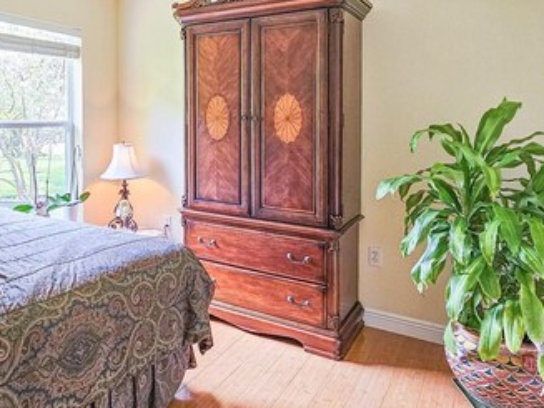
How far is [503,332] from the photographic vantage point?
7.33 ft

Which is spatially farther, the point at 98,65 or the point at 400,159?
the point at 98,65

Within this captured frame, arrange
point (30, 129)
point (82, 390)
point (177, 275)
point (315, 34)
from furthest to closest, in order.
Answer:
point (30, 129)
point (315, 34)
point (177, 275)
point (82, 390)

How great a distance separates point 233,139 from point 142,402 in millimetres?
1609

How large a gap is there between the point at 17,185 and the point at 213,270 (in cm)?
148

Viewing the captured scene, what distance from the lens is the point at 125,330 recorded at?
1816 mm

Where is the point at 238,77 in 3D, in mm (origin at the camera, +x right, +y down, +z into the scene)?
(-212, -755, 2950)

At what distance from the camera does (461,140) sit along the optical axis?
2.45 metres

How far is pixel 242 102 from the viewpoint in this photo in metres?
2.96

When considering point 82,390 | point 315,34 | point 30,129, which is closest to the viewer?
point 82,390

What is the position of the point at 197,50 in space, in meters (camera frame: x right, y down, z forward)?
(-0.48, -0.96, 3.05)

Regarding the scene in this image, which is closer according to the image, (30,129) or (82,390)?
(82,390)

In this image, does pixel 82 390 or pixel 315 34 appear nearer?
pixel 82 390

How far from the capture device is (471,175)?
7.83ft

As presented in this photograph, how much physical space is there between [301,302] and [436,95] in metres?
1.39

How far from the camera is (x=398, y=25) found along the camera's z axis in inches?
121

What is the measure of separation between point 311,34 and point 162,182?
1752 mm

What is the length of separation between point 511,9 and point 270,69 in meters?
1.24

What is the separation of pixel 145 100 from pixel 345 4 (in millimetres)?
1809

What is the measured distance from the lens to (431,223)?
2.44 m

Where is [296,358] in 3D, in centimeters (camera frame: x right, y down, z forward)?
(11, 84, 283)

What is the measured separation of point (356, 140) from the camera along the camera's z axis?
124 inches

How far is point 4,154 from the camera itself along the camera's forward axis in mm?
3030
